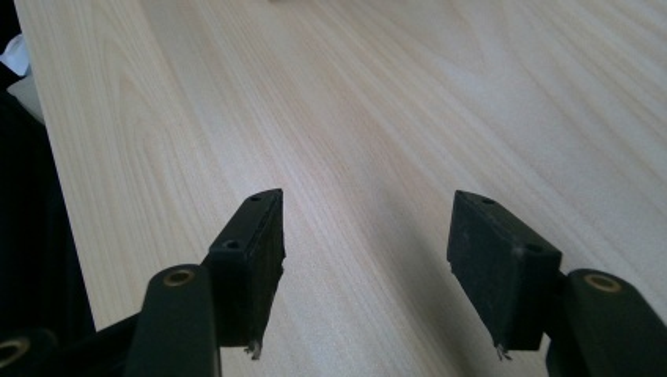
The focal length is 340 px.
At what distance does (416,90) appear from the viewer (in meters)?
0.16

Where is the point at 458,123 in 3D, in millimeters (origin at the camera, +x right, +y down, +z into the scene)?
(55, -29, 150)

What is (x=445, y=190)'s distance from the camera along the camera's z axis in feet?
0.48

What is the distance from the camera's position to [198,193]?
0.604ft

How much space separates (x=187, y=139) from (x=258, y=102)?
0.05 meters

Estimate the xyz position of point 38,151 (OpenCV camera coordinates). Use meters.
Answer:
(-0.287, -0.036, 0.330)

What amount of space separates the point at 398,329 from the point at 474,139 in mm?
86

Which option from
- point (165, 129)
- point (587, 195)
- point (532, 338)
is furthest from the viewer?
point (165, 129)

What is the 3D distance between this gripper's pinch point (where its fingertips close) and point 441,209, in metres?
0.05

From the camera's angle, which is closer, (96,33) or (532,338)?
(532,338)

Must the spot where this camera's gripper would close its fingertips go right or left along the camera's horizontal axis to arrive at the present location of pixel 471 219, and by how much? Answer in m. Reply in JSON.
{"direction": "right", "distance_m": 0.026}

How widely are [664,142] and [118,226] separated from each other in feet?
0.85

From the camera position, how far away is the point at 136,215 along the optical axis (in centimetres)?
19.4

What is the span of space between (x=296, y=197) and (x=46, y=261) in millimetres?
267

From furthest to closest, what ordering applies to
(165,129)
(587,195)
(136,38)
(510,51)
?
(136,38)
(165,129)
(510,51)
(587,195)

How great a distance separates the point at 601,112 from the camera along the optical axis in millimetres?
134

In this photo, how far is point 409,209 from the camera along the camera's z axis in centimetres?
14.8

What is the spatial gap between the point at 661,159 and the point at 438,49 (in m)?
0.10

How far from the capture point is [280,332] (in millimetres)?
153

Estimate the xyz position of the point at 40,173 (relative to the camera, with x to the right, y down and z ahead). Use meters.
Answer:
(-0.274, -0.014, 0.318)

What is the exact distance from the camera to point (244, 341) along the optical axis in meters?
0.07

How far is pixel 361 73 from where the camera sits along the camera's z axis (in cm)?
17.1

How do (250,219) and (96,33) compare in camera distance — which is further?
(96,33)

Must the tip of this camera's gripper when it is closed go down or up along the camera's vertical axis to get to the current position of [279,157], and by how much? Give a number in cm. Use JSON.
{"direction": "up", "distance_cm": 2.2}

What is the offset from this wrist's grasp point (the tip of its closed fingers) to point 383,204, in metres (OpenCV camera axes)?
(0.013, 0.001, 0.040)

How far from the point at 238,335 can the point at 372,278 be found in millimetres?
82

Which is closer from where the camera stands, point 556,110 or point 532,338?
point 532,338
